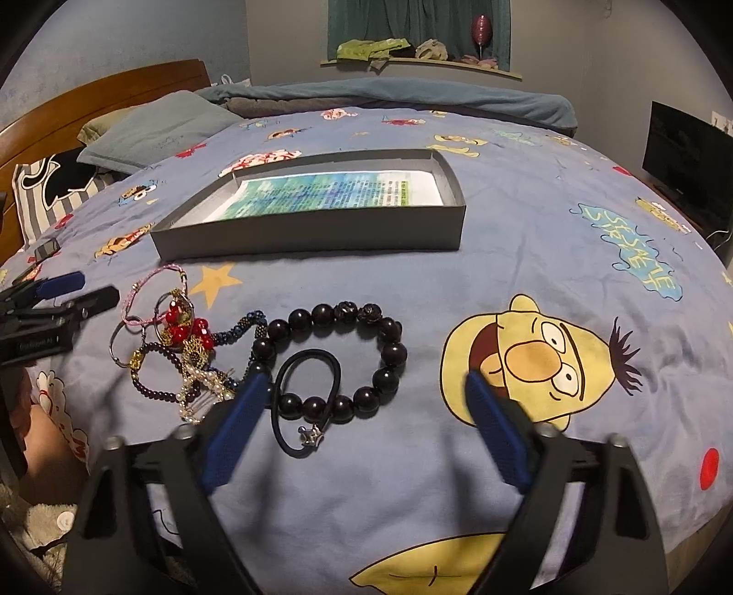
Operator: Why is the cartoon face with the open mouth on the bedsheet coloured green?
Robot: It isn't green; the cartoon face is yellow.
Operator: Looking at this photo, what's the depth of the spot at 310,436 in centimeters? Reply in plain English.
Robot: Measured from the camera, the spot at 310,436 is 13.2 centimeters away.
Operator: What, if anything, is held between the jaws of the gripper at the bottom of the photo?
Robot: Nothing, it's empty
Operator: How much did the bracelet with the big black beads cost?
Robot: Can't tell from the photo
Operator: Pick the nearer of the surface at 385,142 and the surface at 195,435. Reply in plain English.
Robot: In the depth comparison of the surface at 385,142 and the surface at 195,435, the closer one is the surface at 195,435.
Operator: Give me the difference in range between the surface at 419,234 and the surface at 400,528, the first being farther. [centimeters] Reply in plain English.
Robot: How much farther the surface at 419,234 is than the surface at 400,528 from the camera: 9.1 centimeters.
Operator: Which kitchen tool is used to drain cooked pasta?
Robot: A colander
